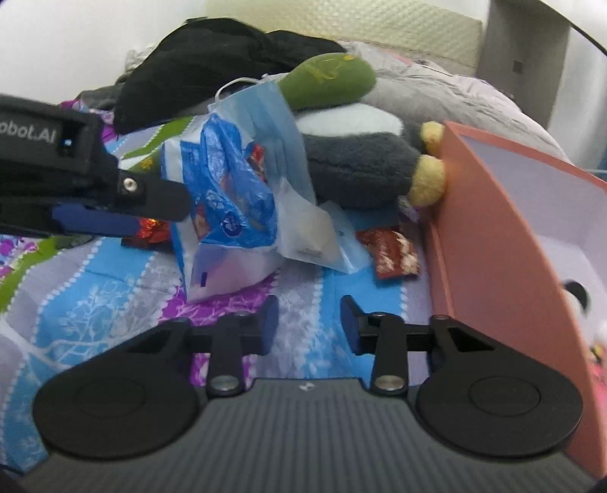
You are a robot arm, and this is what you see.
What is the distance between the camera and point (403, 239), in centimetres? 25.5 centimetres, roughly.
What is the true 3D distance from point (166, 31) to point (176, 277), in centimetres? approx 213.9 centimetres
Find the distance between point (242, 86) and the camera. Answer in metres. Roughly 0.505 metres from the viewpoint.
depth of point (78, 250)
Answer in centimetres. 23.2 centimetres, roughly.
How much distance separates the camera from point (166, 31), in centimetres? Maybe 144.2 centimetres.
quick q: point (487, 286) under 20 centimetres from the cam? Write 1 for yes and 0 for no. 1
